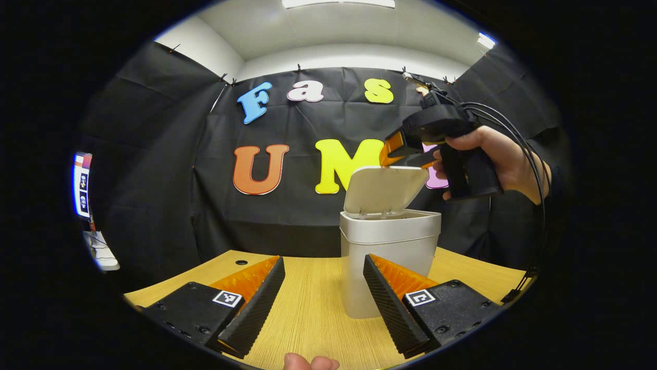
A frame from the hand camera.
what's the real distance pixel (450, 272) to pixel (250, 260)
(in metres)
The distance is about 0.747 metres.
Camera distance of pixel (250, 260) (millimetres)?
Estimated at 544 millimetres.
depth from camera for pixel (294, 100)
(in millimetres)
Estimated at 798 millimetres.
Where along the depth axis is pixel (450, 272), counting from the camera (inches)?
Maybe 14.5 inches.
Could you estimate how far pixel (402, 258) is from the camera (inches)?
Its depth is about 8.8 inches.
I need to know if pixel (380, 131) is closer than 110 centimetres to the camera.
yep
